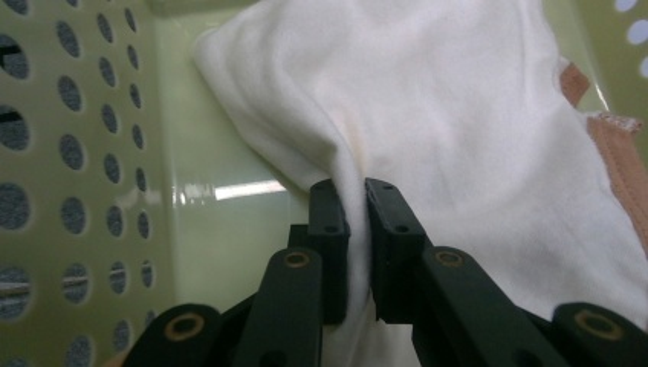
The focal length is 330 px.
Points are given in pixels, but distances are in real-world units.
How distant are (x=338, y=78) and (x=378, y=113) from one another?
20mm

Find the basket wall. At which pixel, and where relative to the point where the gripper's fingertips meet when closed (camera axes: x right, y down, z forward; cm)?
[69, 153], offset (-7.0, -1.5, -3.6)

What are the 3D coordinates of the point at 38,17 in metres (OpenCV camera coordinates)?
(-0.066, -0.039, 0.077)

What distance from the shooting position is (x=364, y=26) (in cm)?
13.1

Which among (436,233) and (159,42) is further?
(159,42)

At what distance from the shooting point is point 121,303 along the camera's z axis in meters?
0.09

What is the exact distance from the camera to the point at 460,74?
132mm

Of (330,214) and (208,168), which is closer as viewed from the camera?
(330,214)

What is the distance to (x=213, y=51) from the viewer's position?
0.12m

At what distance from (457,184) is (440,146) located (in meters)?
0.01

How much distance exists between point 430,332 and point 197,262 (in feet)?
0.28

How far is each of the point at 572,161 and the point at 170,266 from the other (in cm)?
14.8

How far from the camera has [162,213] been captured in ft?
0.39

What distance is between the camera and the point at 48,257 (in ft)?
0.22

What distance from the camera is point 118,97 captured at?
0.339ft

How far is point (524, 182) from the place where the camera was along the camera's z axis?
11.7 cm

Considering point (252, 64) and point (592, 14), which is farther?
point (592, 14)

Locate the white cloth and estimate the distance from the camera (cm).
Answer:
(459, 121), 12.5 cm

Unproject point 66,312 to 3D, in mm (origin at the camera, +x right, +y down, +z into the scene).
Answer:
(-54, 27, 69)
